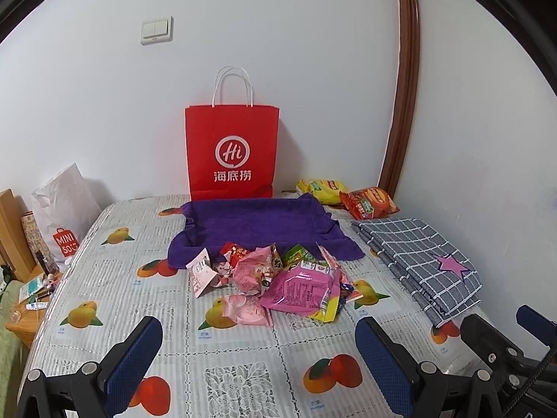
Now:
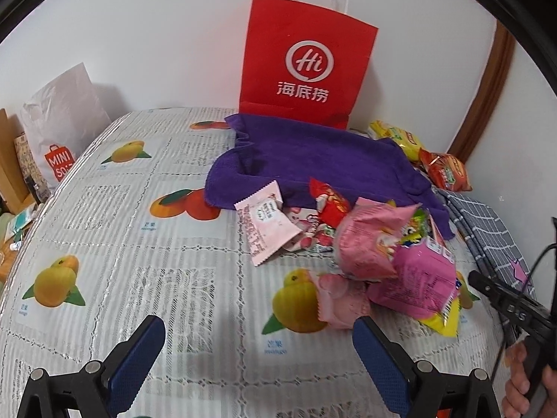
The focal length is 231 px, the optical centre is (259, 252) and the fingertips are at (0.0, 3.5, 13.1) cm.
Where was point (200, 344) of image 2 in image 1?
[165, 336]
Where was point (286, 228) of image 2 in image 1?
[210, 274]
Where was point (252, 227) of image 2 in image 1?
[194, 277]
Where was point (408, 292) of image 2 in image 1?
[290, 298]
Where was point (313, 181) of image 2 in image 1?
[228, 244]
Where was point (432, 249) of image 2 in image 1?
[305, 268]
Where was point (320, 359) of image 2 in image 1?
[231, 341]
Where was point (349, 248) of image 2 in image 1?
[236, 277]
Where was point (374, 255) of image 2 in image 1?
[248, 277]
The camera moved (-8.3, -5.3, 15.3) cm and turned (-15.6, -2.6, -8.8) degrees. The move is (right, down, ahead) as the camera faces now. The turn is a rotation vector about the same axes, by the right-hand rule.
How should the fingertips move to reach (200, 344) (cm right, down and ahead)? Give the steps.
In image 1: (165, 336)
Lens distortion: too large to triangulate
Depth by eye ≈ 16.0 cm
Right of the camera ≈ -4.4 cm
Down from the camera ≈ 6.9 cm
From the fingertips = (right, down, depth) - fingertips = (-4.4, 6.9, 16.0) - (0.0, 3.5, 13.1) = (-4.4, 3.4, 2.9) cm
Between the fingers? no
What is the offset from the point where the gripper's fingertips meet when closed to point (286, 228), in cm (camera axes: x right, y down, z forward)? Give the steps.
In image 1: (210, 274)
Lens distortion: small
With the camera's turn undone = (210, 274) rotated by (15.6, 2.6, 8.8) degrees = (222, 204)
Parallax in x = 222 - 286 = -64 px
Pixels from centre = 222 - 259 = -37 px
Depth = (focal length × move right - pixels from centre × move ahead) / parallax = (231 × (-8.3) - (-37) × 15.3) / (-64) = (-1917.3 - (-566.1)) / (-64) = -1351.2 / (-64) = 21.1 cm
Right of the camera = (x - centre x) × depth / focal length = (286 - 259) × 21.1 / 231 = 2.5 cm
Down from the camera = (y - centre y) × depth / focal length = (228 - 252) × 21.1 / 231 = -2.2 cm
From the fingertips = (right, down, depth) - fingertips = (2.5, -2.2, 21.1) - (0.0, 3.5, 13.1) = (2.5, -5.7, 8.0) cm
Between the fingers? no
